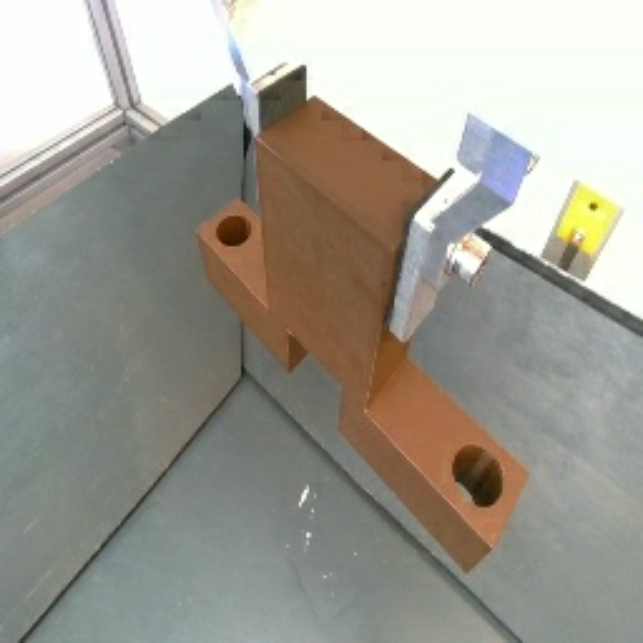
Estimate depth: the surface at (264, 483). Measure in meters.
That's 0.381 m.
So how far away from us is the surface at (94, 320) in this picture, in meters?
Approximately 0.347 m.
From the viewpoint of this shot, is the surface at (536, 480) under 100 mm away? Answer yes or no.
No
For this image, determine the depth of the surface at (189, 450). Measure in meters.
I'd say 0.398 m.
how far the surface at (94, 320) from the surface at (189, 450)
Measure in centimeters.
13.1 cm
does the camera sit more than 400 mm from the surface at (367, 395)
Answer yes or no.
No
